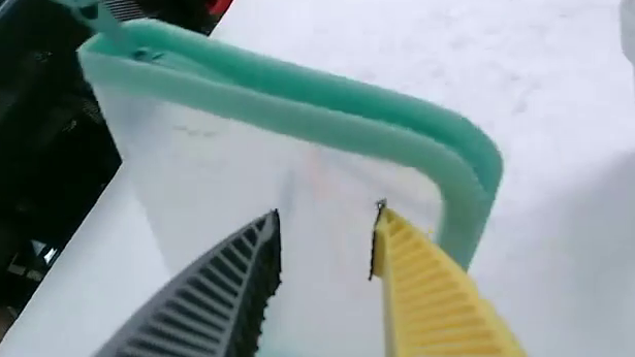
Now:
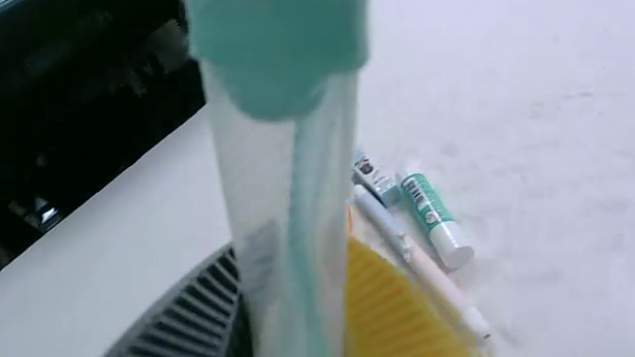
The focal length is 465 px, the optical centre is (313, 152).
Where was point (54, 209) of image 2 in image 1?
[53, 249]
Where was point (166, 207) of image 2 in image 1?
[149, 206]
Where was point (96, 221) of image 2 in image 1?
[91, 239]
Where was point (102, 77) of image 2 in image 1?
[54, 114]
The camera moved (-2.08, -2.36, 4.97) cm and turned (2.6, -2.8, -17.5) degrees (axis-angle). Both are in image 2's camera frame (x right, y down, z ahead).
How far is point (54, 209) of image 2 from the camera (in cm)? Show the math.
Same point in image 1: (53, 249)
Lens distortion: small
Without the rotation = (53, 249) rotated by (-2.6, 2.8, 17.5) degrees = (60, 190)
Parallax in y = 190 - 209 = -19 px
Pixels from centre = 190 - 152 = 38 px
Depth = (focal length * move down - pixels from centre * move ahead) / parallax = (465 * (-2.36) - 38 * 4.97) / (-19) = (-1097.4 - 188.86) / (-19) = -1286.26 / (-19) = 67.7 cm
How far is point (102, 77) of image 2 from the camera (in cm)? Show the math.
Same point in image 1: (54, 114)
Lens distortion: small
Without the rotation = (54, 114) rotated by (-2.6, 2.8, 17.5) degrees = (103, 65)
Parallax in y = 65 - 77 = -12 px
Pixels from centre = 65 - 152 = -87 px
Depth = (focal length * move down - pixels from centre * move ahead) / parallax = (465 * (-2.36) - (-87) * 4.97) / (-12) = (-1097.4 - (-432.39)) / (-12) = -665.01 / (-12) = 55.4 cm
